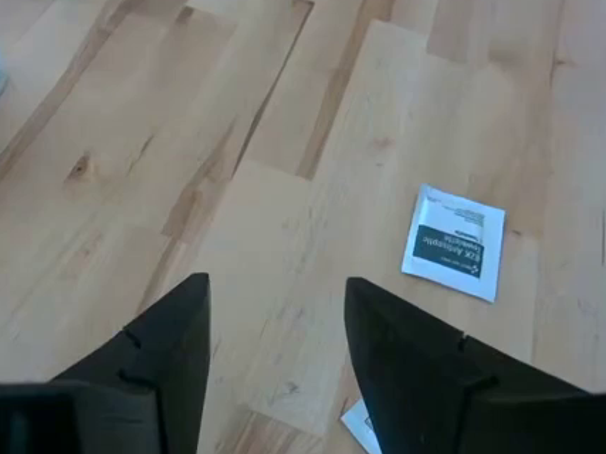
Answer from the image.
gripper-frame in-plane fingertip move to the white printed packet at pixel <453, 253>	10 centimeters right, 5 centimeters down
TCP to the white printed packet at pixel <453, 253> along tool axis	13 centimeters
